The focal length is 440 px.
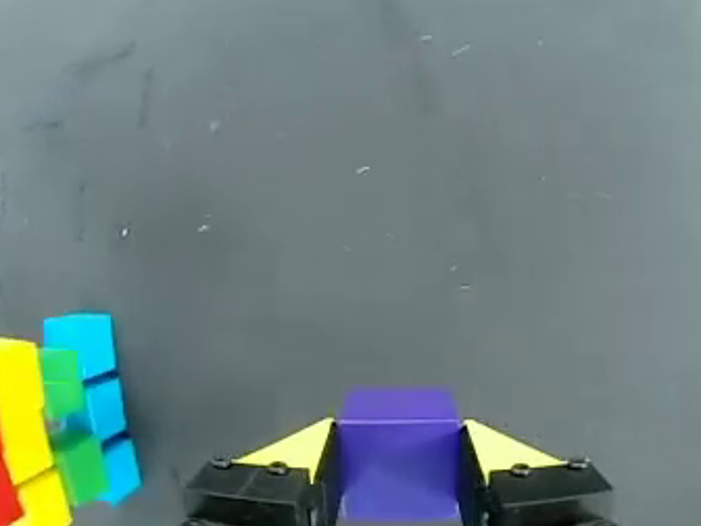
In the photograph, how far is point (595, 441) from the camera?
18.3 centimetres

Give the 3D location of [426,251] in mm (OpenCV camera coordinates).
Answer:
(34, -5, 194)

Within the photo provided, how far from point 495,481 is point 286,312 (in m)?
0.14

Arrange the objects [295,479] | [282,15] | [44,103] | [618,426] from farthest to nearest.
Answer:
[44,103] → [282,15] → [618,426] → [295,479]

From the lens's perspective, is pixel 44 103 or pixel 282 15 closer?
pixel 282 15

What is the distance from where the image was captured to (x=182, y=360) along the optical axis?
21.2 centimetres

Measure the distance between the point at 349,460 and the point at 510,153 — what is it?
0.15 m

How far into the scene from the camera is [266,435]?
0.21m

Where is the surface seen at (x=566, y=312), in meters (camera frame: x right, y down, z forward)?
(0.100, 0.023, 0.186)

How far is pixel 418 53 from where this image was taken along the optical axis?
19.3 centimetres

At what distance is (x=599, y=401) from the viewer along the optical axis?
183mm

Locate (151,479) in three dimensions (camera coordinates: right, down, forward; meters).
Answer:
(-0.120, 0.125, 0.217)

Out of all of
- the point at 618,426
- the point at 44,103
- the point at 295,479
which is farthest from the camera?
the point at 44,103

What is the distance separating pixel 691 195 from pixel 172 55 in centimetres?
28.9

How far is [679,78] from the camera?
17.3cm

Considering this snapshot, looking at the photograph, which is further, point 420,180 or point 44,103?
point 44,103

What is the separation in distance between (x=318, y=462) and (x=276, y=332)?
4.73 inches

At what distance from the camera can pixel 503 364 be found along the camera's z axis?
0.624 feet

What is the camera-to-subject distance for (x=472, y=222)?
191mm

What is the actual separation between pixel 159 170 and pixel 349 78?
0.354 ft

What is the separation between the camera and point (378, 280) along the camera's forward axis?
0.20 metres

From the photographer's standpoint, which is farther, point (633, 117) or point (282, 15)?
point (282, 15)

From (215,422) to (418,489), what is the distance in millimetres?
142
